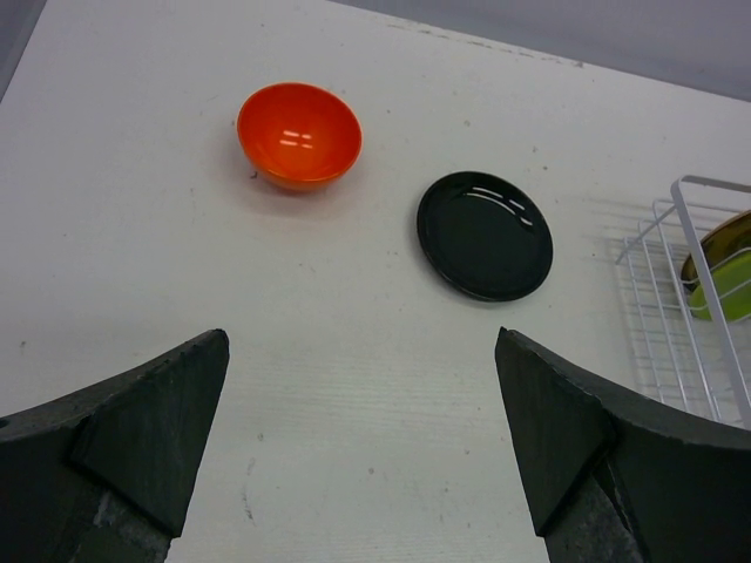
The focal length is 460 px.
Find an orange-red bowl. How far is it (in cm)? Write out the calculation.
Location: (300, 135)
Opposite edges: (256, 92), (340, 176)
Apparent span = √((340 − 256)² + (176 − 92)²) = 119 px
Actual span ≈ 10.7 cm
Depth = focal length × actual span ÷ apparent span = 460 × 10.7 ÷ 119 = 41.4 cm
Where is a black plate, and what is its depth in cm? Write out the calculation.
Location: (484, 233)
Opposite edges: (433, 185), (536, 287)
Apparent span = √((536 − 433)² + (287 − 185)²) = 145 px
Actual span ≈ 14.8 cm
Depth = focal length × actual span ÷ apparent span = 460 × 14.8 ÷ 145 = 47.0 cm
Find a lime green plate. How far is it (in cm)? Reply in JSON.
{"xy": [731, 275], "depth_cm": 48.2}
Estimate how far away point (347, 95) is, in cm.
51.6
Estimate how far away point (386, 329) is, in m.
0.42
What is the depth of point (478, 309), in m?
0.45
